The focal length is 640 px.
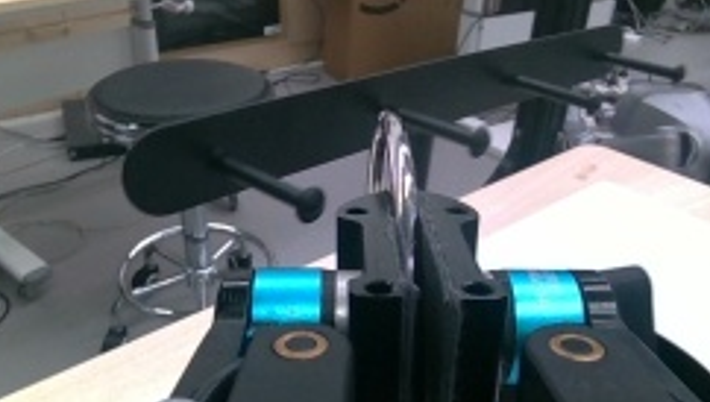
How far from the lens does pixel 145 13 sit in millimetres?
1725

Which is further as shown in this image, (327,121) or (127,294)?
(127,294)

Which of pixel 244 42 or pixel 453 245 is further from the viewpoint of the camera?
pixel 244 42

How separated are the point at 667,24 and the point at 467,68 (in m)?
3.87

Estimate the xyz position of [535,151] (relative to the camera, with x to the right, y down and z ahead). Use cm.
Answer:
(39.7, -10.8, 141.9)

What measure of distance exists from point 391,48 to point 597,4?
781mm

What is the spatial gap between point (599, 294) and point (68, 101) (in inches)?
92.81

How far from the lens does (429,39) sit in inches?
103.96

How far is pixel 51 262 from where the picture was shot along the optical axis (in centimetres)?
151.4

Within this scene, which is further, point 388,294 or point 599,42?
point 599,42

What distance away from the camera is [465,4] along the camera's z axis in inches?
85.09

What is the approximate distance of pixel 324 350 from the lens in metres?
0.07

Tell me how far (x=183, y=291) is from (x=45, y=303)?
296 mm

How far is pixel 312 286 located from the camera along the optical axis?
9.1cm

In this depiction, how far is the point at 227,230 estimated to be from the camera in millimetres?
1478

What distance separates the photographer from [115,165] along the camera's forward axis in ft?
6.43

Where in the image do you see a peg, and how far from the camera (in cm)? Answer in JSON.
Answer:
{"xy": [259, 180], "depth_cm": 16.3}

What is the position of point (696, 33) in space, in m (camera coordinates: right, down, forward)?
(1.871, -0.911, 3.563)
